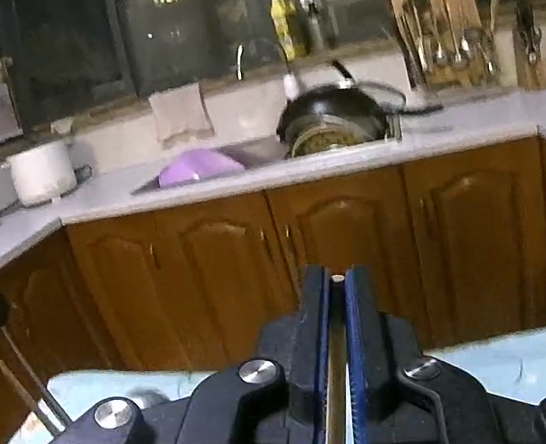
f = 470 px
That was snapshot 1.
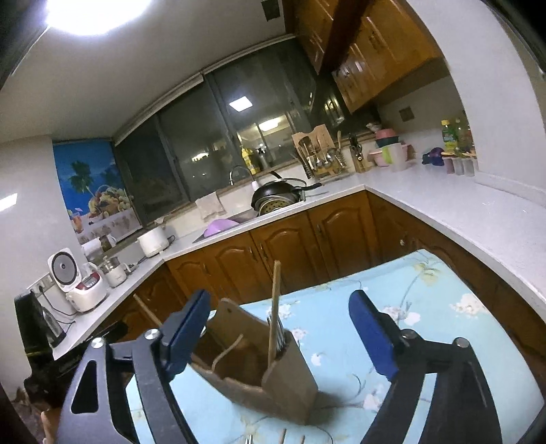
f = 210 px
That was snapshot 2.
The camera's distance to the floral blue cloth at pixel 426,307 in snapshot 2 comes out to 0.3 m.
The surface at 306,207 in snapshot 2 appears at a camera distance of 1.1 m.
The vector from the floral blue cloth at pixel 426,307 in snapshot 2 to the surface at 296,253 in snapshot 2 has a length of 0.9 m.
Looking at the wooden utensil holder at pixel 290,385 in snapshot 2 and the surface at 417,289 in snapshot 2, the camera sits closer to the wooden utensil holder at pixel 290,385 in snapshot 2.
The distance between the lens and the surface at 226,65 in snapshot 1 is 1.6 m.
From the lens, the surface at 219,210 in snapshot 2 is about 1.6 m away.
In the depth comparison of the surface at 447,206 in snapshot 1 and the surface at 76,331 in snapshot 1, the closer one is the surface at 447,206 in snapshot 1.
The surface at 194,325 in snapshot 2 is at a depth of 0.1 m.
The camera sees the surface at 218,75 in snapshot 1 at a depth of 1.7 m.
